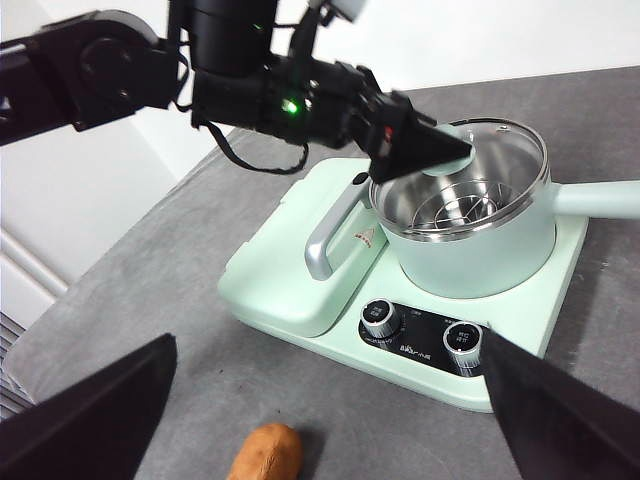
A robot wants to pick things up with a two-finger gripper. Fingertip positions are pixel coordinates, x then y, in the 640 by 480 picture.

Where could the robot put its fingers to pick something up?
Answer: [[360, 301], [392, 354]]

